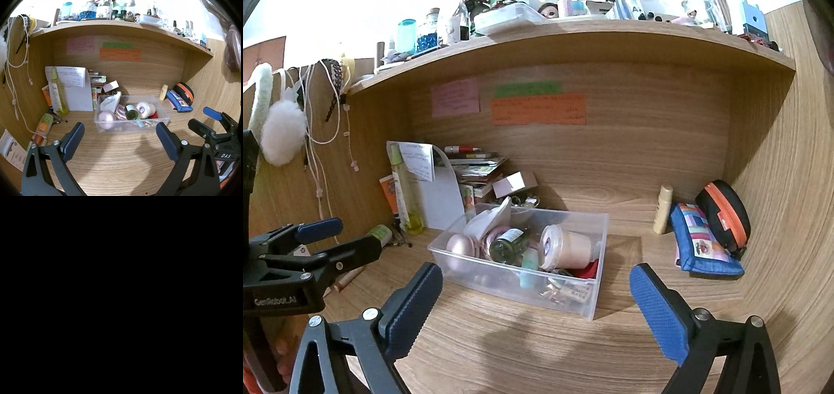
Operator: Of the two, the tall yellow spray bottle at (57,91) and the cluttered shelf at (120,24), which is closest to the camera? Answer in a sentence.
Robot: Between the tall yellow spray bottle at (57,91) and the cluttered shelf at (120,24), the lens is nearest to the cluttered shelf.
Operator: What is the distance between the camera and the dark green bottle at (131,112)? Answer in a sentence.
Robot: The dark green bottle at (131,112) appears at a camera distance of 29.5cm.
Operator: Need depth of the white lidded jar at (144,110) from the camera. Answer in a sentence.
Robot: The white lidded jar at (144,110) is at a depth of 33.9cm.
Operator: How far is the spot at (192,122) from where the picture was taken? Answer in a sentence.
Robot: Relative to the camera, the spot at (192,122) sits at a depth of 10.4cm.
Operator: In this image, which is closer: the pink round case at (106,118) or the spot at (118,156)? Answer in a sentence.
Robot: Comparing how far the pink round case at (106,118) and the spot at (118,156) are from the camera, the nearer is the spot at (118,156).
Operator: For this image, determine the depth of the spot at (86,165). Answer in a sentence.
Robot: The spot at (86,165) appears at a camera distance of 19.8cm.
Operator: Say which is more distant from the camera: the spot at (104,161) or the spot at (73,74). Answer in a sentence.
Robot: Looking at the spot at (104,161) and the spot at (73,74), the one further back is the spot at (73,74).
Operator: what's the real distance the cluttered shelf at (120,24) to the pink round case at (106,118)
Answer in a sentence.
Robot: In the real scene, the cluttered shelf at (120,24) and the pink round case at (106,118) are separated by 27.9cm, point to point.
